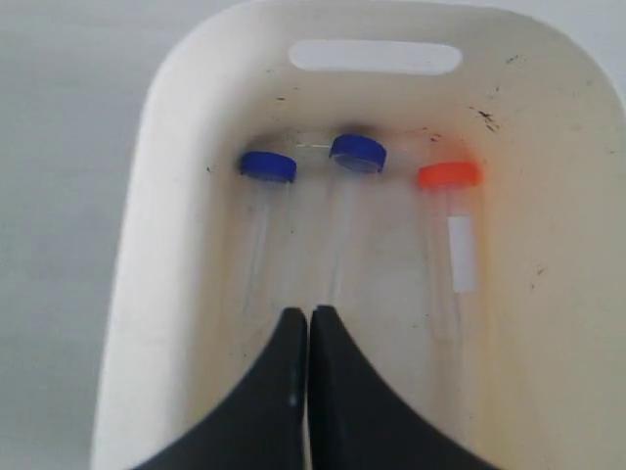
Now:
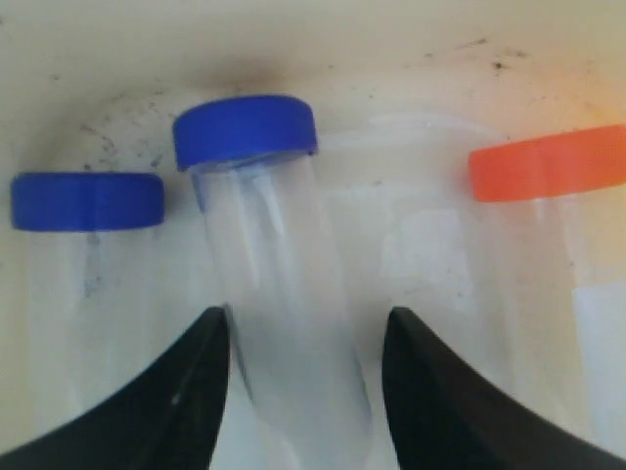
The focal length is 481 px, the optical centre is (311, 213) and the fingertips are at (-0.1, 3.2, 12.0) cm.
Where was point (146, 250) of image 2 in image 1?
[285, 193]
